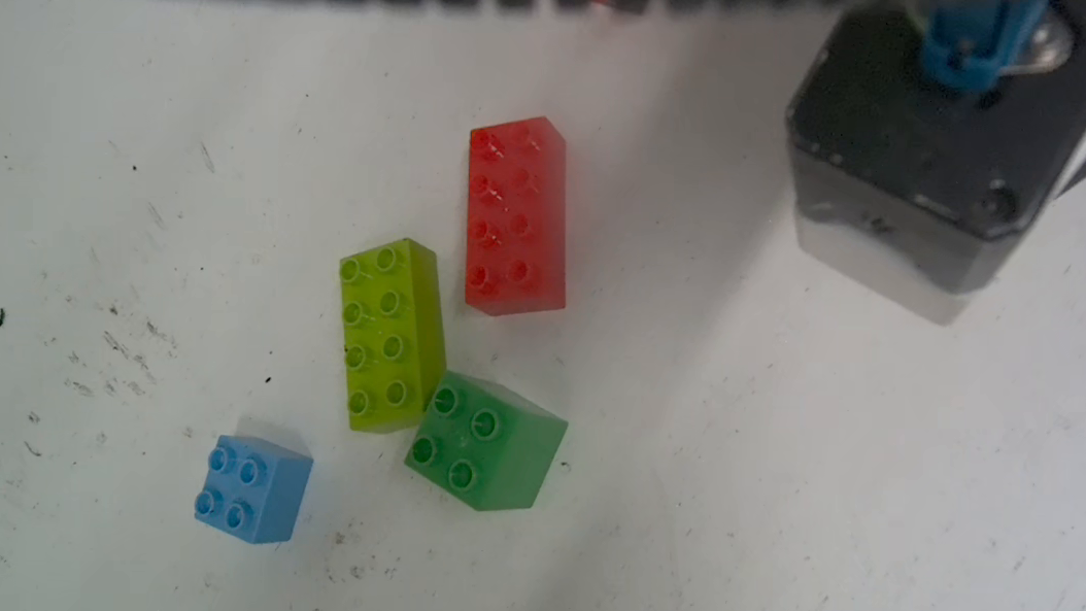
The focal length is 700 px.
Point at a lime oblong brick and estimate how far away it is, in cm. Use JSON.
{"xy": [389, 296], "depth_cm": 25.7}
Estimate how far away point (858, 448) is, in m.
0.218
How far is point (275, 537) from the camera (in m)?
0.269
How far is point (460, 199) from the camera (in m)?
0.280
